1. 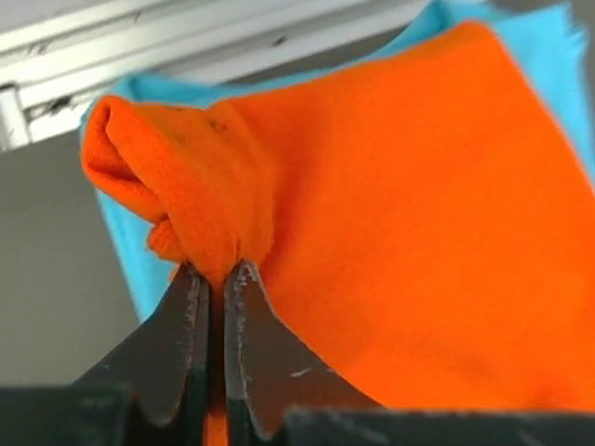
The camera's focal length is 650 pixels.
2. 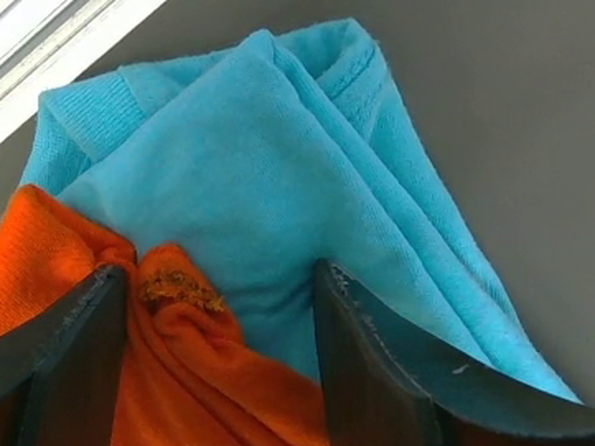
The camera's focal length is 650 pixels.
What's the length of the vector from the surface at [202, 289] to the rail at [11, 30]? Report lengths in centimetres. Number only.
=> 9.5
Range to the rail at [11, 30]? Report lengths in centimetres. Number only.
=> 16.6
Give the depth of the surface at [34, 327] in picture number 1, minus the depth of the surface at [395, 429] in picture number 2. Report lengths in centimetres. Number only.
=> 20.6
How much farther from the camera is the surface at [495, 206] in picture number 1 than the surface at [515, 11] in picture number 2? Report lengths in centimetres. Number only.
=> 10.4
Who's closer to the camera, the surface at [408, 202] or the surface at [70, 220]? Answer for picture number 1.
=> surface at [408, 202]
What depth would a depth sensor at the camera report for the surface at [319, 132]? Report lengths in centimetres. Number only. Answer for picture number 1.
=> 21.2
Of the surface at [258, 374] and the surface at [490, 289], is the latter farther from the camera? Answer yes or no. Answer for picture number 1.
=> Yes.
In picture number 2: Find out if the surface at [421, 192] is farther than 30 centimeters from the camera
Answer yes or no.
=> No.
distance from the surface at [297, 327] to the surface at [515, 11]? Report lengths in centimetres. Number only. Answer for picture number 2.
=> 8.4
